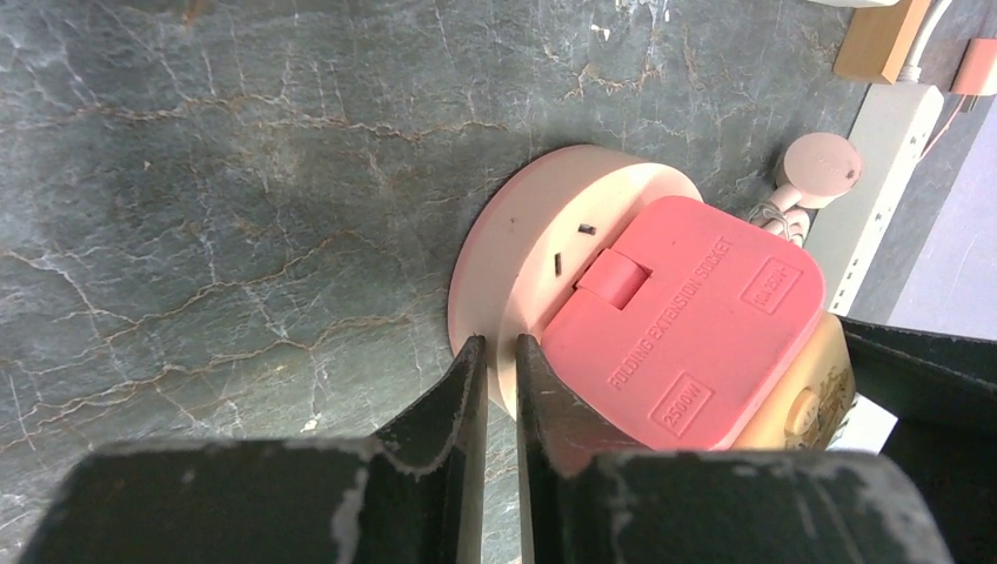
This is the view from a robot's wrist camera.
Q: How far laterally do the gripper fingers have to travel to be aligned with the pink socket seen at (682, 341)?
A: Close to 4.8 centimeters right.
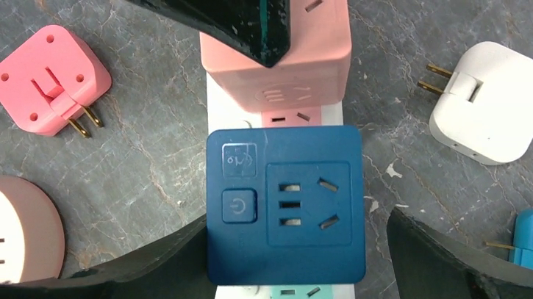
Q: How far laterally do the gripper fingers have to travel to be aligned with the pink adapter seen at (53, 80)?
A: Close to 16.8 centimeters left.
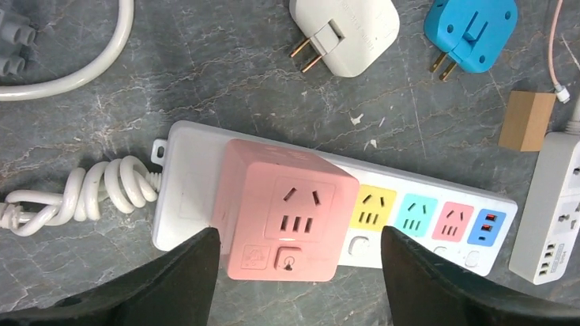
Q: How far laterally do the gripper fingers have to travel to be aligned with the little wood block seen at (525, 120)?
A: Close to 19.2 centimeters right.
